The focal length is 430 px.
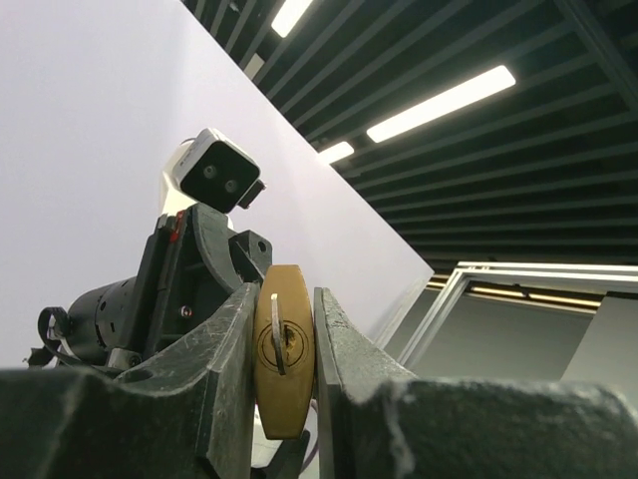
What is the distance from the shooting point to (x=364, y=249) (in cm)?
103.6

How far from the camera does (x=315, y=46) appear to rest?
278.2 centimetres

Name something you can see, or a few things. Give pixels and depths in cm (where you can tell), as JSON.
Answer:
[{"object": "key", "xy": [277, 334]}, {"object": "padlock", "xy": [284, 390], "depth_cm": 4.0}]

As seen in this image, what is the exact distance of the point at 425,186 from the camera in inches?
119.39

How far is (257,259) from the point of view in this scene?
25.5 cm

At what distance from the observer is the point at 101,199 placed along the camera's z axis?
2.522ft

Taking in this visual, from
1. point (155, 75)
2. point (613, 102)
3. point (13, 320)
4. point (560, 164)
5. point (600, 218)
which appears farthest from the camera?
point (600, 218)

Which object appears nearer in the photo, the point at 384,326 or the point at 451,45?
the point at 384,326

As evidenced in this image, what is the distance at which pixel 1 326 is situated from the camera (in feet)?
2.270

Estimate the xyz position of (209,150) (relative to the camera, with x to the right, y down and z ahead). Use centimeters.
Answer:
(-6.7, -5.4, 26.2)

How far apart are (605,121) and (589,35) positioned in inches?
16.89

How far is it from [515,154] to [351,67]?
112.3 cm

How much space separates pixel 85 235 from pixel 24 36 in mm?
356

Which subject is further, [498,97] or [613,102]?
[498,97]

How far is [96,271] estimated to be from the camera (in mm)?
759

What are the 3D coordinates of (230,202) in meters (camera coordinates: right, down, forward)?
(-0.059, -0.025, 0.284)

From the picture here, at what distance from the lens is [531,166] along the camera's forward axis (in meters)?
2.326

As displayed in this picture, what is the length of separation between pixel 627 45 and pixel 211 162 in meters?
2.015
